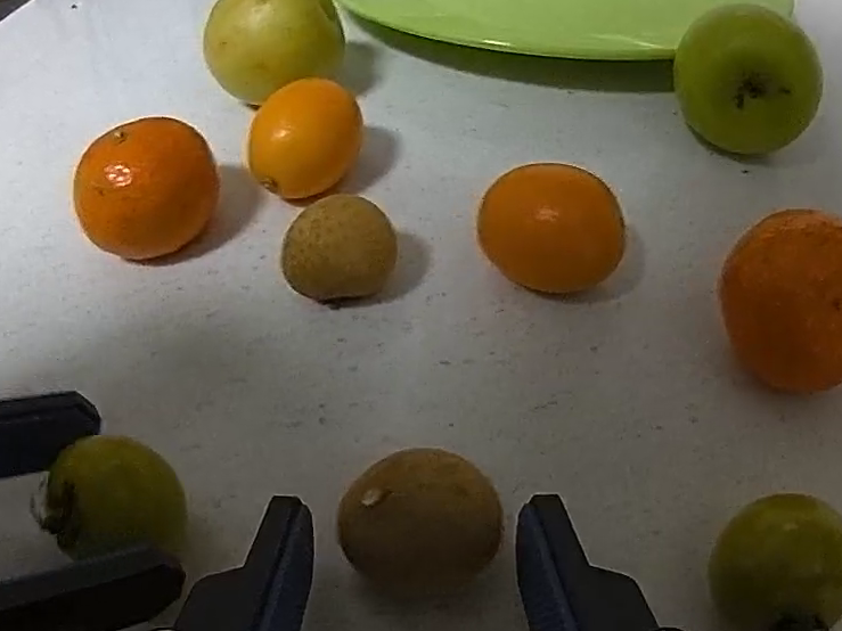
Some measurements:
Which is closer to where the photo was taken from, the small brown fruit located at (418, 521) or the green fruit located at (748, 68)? the small brown fruit
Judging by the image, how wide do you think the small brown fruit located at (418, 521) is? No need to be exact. roughly 3 cm
